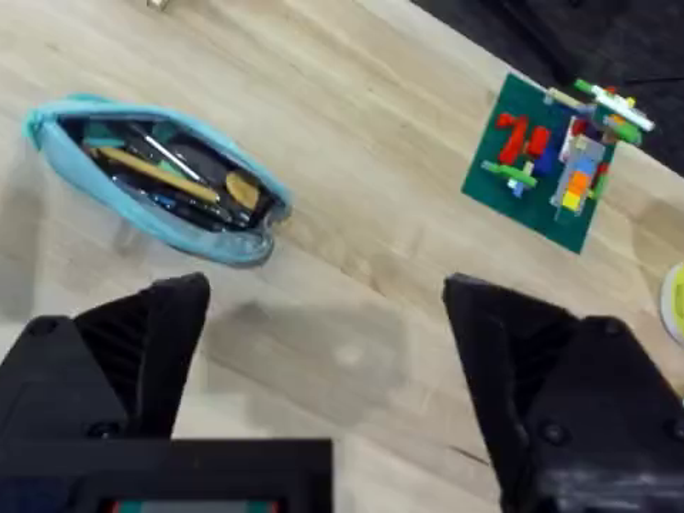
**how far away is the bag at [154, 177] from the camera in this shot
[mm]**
463mm

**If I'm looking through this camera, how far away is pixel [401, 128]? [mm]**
570mm

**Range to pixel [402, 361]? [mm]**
538mm

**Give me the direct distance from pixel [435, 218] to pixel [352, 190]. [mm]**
96mm

